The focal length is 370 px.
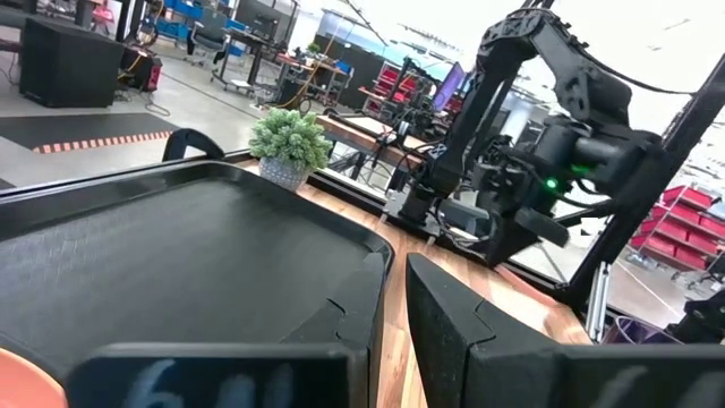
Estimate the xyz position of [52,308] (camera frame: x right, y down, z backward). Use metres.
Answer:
(-0.237, 0.077, -0.275)

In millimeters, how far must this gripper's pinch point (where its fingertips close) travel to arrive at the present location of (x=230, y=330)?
269

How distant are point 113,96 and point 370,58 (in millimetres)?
2837

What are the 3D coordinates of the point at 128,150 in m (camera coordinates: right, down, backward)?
(-1.721, -0.417, -2.646)

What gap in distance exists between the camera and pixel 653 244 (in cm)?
383.7

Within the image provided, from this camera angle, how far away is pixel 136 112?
11.246 ft

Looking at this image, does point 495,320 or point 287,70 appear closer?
point 495,320

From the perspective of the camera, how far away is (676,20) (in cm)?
345.1

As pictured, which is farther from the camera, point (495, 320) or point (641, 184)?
point (641, 184)

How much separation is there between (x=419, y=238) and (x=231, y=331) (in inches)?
19.11

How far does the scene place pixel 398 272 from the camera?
1.874ft

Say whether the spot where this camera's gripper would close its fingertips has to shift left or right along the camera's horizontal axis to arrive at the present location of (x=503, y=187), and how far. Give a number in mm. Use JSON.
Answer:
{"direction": "right", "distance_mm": 166}

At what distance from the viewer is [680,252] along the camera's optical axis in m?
3.766

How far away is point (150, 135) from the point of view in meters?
3.077

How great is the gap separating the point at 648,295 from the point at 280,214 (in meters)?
4.016

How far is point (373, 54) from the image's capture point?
459.0 centimetres

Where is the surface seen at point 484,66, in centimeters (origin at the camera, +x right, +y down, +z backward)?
(21.2, -25.1, -65.0)

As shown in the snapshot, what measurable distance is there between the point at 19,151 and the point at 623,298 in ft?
14.376

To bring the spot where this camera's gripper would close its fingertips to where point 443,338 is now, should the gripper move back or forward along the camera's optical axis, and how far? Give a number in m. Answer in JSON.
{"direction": "back", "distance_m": 0.038}

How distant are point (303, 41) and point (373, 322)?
5.337 metres

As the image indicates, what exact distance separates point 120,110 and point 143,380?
13.369 feet

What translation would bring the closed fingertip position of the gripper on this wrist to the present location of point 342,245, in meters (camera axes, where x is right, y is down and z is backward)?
(-0.045, 0.040, -0.465)

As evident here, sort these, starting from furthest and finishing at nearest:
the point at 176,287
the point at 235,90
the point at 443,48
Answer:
the point at 235,90 > the point at 443,48 > the point at 176,287

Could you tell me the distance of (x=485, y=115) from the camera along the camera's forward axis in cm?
68.4

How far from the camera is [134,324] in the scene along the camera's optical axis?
0.955 feet

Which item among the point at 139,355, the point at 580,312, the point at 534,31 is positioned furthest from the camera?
the point at 580,312
